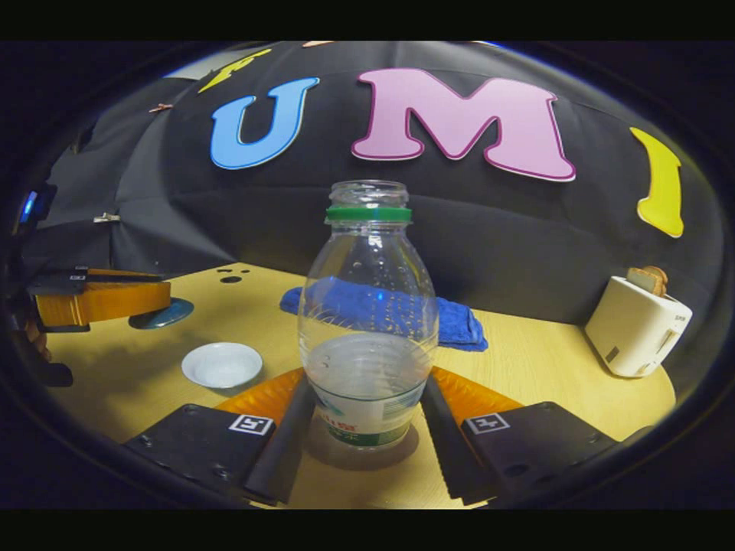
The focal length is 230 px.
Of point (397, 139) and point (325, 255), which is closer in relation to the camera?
point (325, 255)

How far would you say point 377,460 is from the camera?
0.412 feet

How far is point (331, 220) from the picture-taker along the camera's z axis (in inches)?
3.78

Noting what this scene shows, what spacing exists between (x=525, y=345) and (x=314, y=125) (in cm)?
63.5

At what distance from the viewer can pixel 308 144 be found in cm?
38.4

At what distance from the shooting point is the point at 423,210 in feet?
1.337

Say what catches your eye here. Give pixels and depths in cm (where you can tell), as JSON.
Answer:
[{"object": "pale toaster", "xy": [638, 325]}, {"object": "teacup", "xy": [222, 364]}, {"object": "wooden table", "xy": [534, 360], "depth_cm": 28.9}, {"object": "water bottle", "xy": [367, 321]}, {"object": "folded blue towel", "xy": [459, 323]}, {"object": "round brown coaster", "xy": [366, 461], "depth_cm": 12.3}]

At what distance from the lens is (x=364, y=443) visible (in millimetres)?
108

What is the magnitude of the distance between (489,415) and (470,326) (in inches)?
12.42

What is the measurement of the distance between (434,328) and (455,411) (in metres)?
0.047

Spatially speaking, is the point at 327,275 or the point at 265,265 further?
the point at 265,265

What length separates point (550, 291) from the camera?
0.396 metres

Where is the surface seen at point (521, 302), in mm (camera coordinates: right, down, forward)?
(350, 62, 436)

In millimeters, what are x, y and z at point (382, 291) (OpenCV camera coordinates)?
(6, 7, 90)

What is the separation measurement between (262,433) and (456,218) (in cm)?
44.1

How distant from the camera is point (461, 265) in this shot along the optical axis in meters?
0.443

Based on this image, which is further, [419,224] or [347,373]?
[419,224]

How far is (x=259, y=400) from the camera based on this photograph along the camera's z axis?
0.089m
